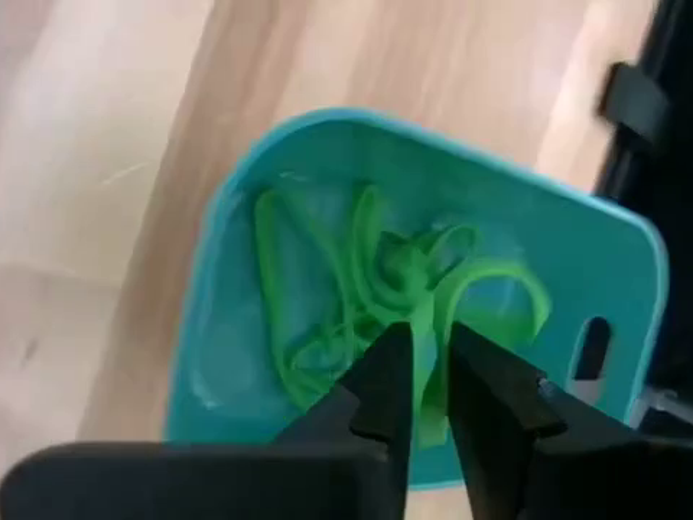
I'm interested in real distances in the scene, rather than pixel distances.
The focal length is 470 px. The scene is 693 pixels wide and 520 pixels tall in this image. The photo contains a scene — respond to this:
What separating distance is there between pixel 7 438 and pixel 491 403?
0.441 ft

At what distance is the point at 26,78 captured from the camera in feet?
0.397

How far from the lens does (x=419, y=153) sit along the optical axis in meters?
0.119

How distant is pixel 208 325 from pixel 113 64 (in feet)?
0.255

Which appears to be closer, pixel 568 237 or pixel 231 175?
pixel 231 175

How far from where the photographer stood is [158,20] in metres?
0.131

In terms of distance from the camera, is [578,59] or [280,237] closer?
[280,237]

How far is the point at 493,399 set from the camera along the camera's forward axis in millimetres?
68

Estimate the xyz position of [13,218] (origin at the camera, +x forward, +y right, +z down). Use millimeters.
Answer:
(125, -85, -10)

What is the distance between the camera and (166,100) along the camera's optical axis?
13.5cm

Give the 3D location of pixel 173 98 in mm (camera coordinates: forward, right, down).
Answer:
(136, -48, -45)

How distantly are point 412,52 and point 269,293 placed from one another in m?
0.098

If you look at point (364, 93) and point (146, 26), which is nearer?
point (146, 26)

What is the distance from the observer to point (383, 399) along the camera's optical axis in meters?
0.067

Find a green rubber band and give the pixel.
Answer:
(422, 301)

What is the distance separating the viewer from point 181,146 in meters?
0.139

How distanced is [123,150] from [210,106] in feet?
0.089

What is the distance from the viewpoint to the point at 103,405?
0.468ft
